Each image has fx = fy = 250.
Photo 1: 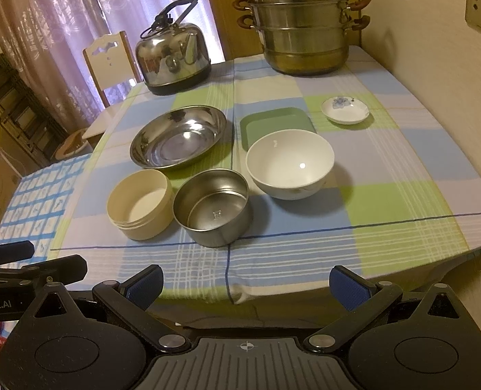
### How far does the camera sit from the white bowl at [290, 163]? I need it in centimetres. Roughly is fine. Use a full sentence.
Looking through the camera, the white bowl at [290, 163] is about 38 cm away.

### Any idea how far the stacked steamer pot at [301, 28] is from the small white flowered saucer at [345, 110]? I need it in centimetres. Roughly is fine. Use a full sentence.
The distance from the stacked steamer pot at [301, 28] to the small white flowered saucer at [345, 110] is 25 cm.

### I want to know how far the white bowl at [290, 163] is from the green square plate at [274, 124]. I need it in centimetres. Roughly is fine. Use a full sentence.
Measured point to point, the white bowl at [290, 163] and the green square plate at [274, 124] are 16 cm apart.

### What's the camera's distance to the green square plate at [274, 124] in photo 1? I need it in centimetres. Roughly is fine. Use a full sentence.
The z-distance from the camera to the green square plate at [274, 124] in photo 1 is 50 cm.

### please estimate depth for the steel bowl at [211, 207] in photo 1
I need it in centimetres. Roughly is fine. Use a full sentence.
The depth of the steel bowl at [211, 207] in photo 1 is 39 cm.

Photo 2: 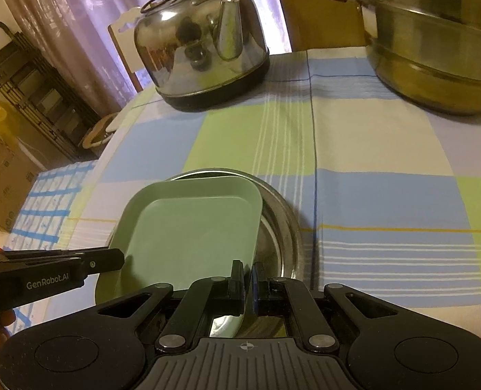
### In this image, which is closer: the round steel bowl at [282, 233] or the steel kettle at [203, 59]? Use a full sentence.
Measured from the camera, the closer of the round steel bowl at [282, 233] and the steel kettle at [203, 59] is the round steel bowl.

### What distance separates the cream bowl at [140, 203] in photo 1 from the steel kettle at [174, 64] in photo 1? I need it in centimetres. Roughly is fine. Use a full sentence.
The estimated distance from the steel kettle at [174, 64] in photo 1 to the cream bowl at [140, 203] in photo 1 is 44 cm.

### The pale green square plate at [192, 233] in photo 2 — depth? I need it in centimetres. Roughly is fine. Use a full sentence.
The z-distance from the camera to the pale green square plate at [192, 233] in photo 2 is 19 cm.

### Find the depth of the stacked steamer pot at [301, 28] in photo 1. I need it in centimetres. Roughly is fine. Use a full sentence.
The depth at the stacked steamer pot at [301, 28] in photo 1 is 52 cm.

